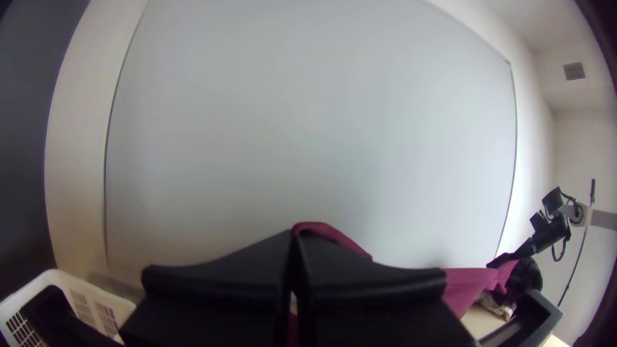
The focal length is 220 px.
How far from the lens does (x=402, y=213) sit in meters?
0.699

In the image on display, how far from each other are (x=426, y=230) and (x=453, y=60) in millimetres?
733

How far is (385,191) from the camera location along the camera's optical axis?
2.245 ft

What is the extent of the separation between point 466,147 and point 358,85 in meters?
0.536

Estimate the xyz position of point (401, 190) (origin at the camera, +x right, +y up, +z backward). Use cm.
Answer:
(36.9, -4.3, -69.0)

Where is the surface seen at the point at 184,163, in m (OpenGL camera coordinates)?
(-0.330, 0.044, -0.622)

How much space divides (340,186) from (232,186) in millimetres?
323

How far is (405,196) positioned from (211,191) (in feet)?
2.097

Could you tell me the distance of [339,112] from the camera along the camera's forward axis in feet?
2.118

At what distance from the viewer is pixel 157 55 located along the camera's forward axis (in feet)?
1.898

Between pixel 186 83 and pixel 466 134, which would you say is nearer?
pixel 186 83

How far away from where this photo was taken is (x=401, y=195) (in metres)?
0.692

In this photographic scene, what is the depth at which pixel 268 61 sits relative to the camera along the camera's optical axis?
615 millimetres

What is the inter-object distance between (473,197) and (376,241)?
527 mm

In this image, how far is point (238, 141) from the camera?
2.066 feet

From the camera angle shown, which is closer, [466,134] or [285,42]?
[285,42]

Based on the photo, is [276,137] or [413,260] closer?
[276,137]

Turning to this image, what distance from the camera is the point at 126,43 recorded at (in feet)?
1.829

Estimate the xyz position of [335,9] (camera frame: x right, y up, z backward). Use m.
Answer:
(0.151, 0.596, -0.611)

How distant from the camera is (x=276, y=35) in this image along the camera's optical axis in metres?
0.607

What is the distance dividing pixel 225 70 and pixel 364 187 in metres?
0.569
